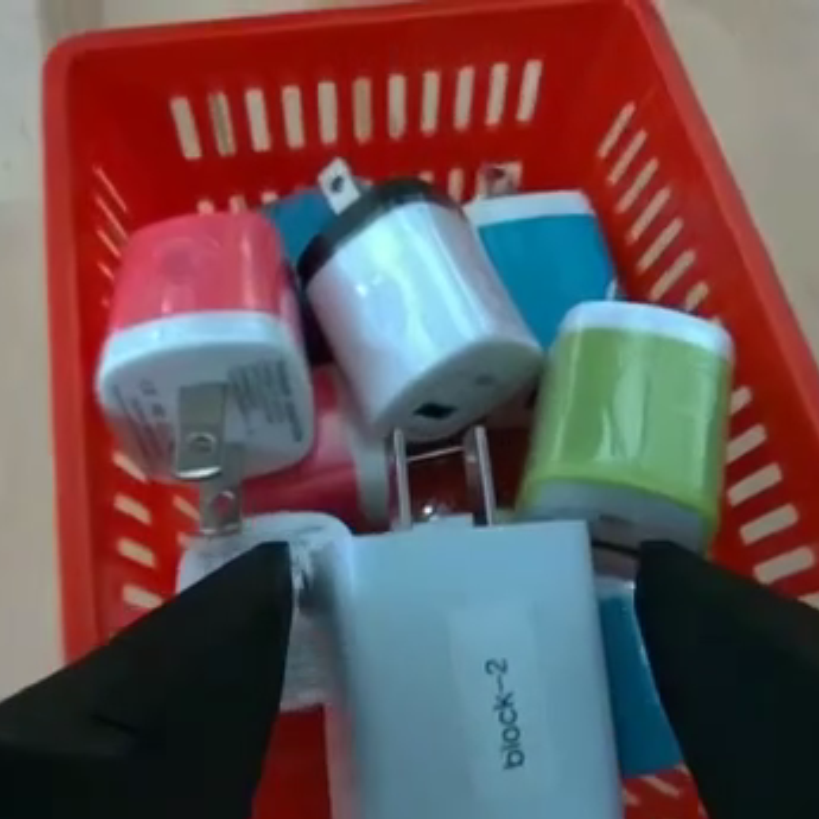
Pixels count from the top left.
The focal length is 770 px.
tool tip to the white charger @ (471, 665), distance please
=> 0.021 m
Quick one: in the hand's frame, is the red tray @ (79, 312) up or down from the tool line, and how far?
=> 0.034 m up
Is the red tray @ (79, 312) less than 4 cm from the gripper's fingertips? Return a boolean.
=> false
